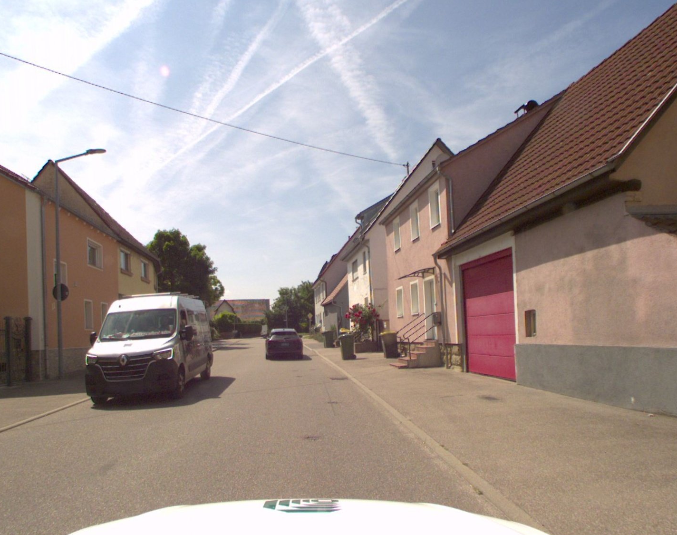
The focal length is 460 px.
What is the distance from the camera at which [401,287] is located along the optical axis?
18605 mm

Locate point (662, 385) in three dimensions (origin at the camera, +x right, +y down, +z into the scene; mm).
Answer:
(4420, 1645, 6674)

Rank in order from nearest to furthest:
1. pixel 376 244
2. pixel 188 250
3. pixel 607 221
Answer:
pixel 607 221 → pixel 376 244 → pixel 188 250

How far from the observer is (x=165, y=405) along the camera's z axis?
886 cm

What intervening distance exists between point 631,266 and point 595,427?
8.56ft

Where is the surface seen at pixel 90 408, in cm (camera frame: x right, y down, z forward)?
(-528, 293, 900)

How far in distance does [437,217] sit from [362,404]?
8.21 metres

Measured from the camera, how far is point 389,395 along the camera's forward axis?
965cm

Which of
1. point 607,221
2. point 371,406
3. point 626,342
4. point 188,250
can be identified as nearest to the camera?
point 626,342

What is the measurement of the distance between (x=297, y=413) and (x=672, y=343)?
5.64 metres

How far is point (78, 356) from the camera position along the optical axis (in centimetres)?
1682

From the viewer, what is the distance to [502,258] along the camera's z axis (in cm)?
1141

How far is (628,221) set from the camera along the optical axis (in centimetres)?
751

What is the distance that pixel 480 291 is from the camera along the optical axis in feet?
40.9

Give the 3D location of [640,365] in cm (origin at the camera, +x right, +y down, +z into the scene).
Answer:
(434, 145, 706)

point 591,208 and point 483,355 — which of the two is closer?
point 591,208

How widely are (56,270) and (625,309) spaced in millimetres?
15673

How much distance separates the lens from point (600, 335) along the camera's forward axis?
793 cm

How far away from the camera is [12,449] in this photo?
5816mm

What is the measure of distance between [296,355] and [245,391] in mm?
10286

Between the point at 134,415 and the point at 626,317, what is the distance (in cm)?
842

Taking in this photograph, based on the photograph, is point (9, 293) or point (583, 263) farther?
point (9, 293)

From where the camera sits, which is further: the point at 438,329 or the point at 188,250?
the point at 188,250
